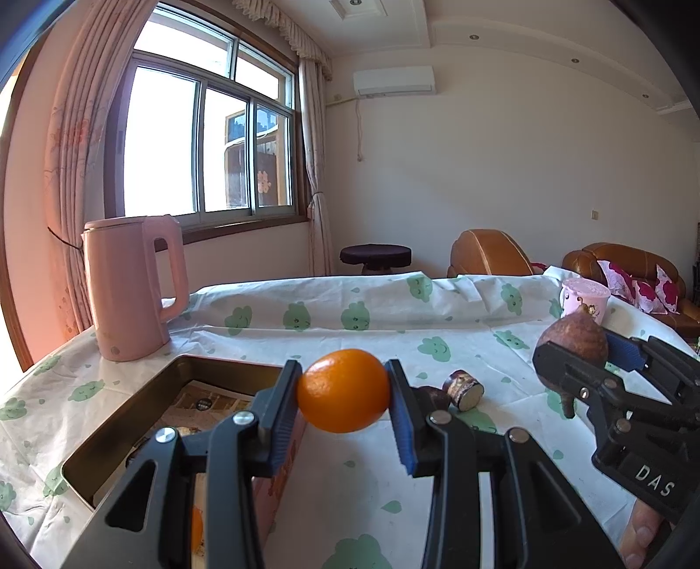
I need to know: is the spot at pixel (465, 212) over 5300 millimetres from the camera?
no
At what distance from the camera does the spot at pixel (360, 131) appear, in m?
Around 2.267 metres.
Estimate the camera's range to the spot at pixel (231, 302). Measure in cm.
Approximately 42.9 centimetres.
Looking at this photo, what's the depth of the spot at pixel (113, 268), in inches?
Roughly 11.0 inches.
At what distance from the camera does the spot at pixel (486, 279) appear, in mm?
Estimated at 450 millimetres.
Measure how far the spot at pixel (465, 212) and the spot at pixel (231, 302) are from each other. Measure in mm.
About 2390 millimetres apart.
